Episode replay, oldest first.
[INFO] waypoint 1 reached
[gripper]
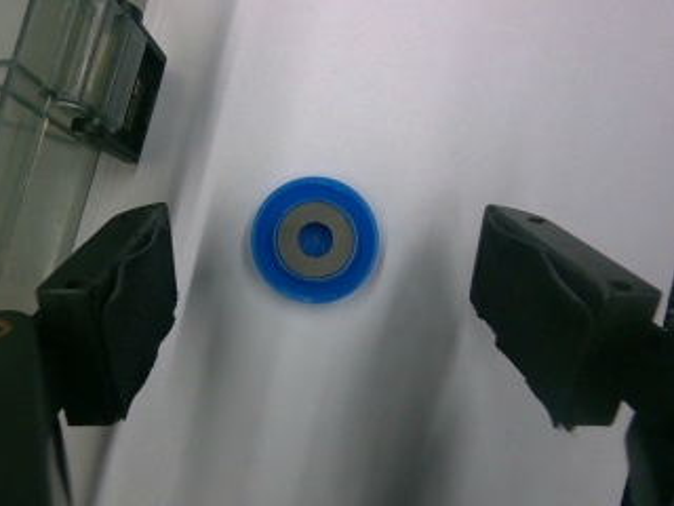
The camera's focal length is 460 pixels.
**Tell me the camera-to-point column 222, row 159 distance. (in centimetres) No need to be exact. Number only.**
11

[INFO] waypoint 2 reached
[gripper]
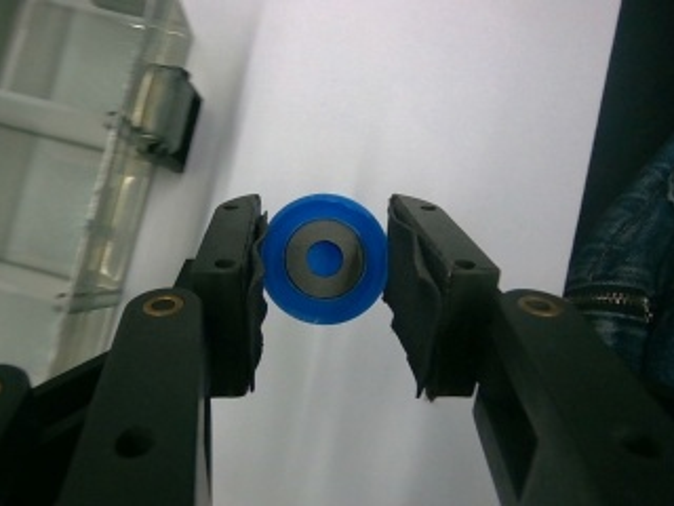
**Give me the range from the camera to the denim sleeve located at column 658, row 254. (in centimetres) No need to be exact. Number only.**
22

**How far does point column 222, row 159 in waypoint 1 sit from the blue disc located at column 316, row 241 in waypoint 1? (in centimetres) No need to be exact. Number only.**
3

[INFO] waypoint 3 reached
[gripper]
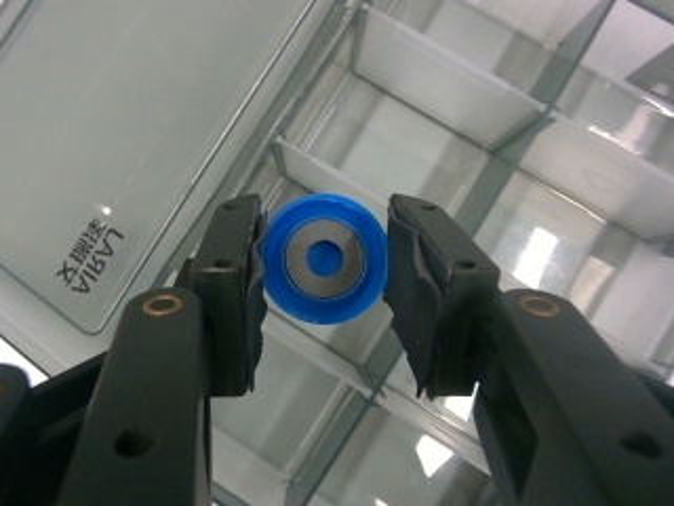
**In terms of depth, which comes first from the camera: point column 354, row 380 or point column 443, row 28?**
point column 354, row 380

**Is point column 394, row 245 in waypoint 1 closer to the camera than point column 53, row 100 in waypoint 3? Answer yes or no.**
yes

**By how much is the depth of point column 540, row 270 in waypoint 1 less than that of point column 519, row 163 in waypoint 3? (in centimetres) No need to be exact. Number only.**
9

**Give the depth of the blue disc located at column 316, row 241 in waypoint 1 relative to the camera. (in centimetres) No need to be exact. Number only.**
11

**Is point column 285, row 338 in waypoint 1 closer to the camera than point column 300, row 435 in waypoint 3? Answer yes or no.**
yes

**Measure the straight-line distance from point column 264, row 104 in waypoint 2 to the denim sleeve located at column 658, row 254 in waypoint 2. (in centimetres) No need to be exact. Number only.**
19

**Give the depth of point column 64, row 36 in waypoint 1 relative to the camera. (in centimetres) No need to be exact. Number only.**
7

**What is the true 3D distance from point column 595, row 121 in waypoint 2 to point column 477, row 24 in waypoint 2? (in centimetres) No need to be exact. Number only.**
5

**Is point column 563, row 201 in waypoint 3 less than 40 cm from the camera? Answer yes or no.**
yes

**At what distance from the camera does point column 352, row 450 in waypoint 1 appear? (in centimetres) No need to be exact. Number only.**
11

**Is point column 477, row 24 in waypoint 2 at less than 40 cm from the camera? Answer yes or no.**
yes

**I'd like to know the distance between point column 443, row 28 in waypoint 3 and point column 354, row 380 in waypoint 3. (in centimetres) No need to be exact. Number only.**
14

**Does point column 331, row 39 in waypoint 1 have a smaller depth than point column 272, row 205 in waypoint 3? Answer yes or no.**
yes

